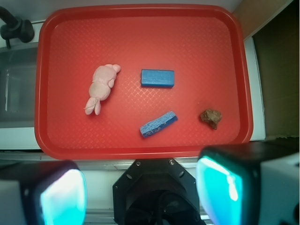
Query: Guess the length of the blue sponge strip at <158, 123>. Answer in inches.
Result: 2.9 inches.
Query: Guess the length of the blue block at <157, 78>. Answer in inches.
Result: 2.5 inches.
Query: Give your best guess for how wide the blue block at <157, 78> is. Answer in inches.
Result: 1.3 inches.
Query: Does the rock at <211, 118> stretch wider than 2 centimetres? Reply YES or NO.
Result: YES.
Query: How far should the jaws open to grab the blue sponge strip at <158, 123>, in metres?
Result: 0.023 metres.
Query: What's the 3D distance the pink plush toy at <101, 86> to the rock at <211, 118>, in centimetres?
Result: 20.9 centimetres.
